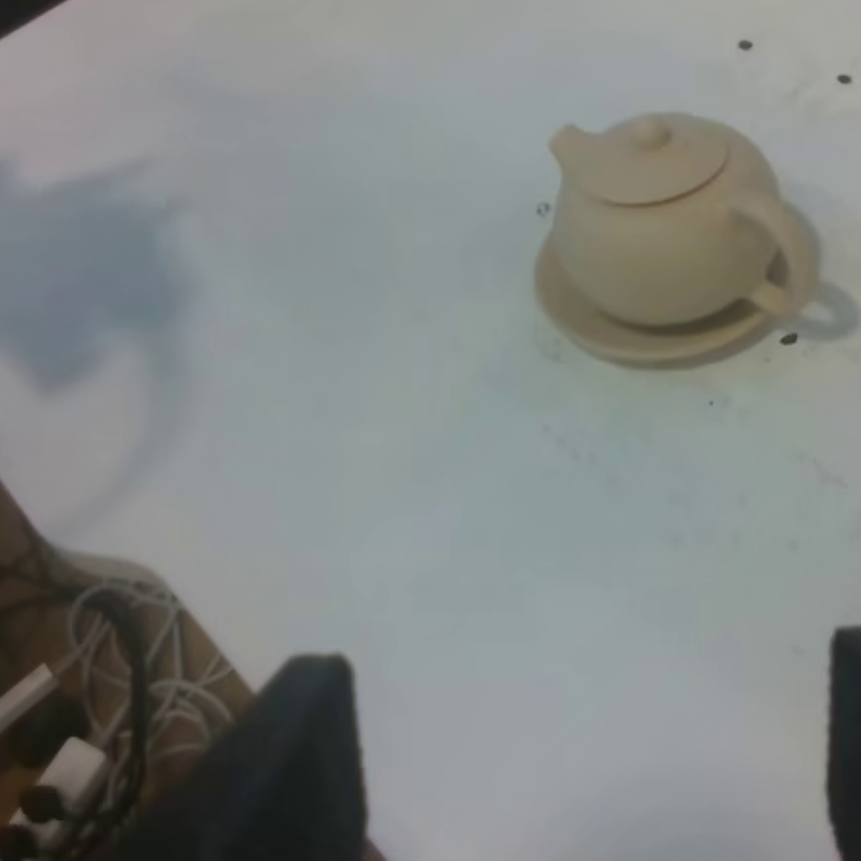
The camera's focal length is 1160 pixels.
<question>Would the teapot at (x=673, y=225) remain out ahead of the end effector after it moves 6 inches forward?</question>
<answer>yes</answer>
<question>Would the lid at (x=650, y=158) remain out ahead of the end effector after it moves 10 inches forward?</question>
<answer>yes</answer>
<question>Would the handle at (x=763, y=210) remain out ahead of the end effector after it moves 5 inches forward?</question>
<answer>yes</answer>
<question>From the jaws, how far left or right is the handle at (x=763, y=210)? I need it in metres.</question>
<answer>0.08 right</answer>
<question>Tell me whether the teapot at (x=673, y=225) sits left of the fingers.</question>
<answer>no</answer>
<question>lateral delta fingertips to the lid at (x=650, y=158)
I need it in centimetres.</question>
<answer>4 right</answer>
